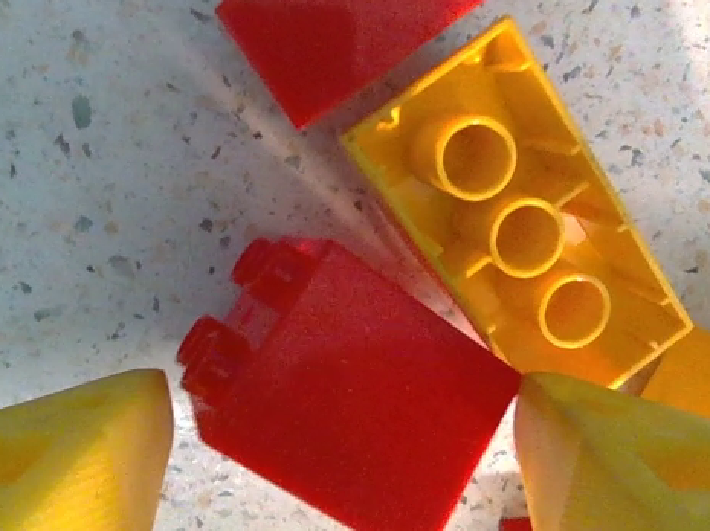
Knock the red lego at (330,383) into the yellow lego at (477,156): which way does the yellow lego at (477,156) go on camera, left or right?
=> right
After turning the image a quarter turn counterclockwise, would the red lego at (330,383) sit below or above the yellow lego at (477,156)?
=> below
